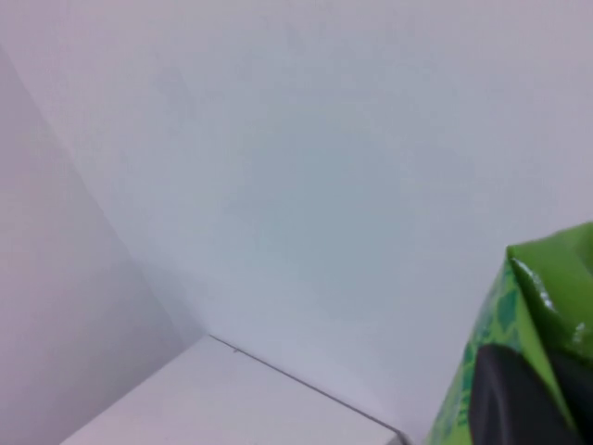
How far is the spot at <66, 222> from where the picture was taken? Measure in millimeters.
884 mm
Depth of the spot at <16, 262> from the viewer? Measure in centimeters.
84.3 cm
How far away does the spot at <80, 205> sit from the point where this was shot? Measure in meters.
0.893 m
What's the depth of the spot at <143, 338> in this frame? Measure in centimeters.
101.1 cm
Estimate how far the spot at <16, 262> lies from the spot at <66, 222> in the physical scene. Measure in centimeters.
9.3 cm
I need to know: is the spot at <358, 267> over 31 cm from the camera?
yes
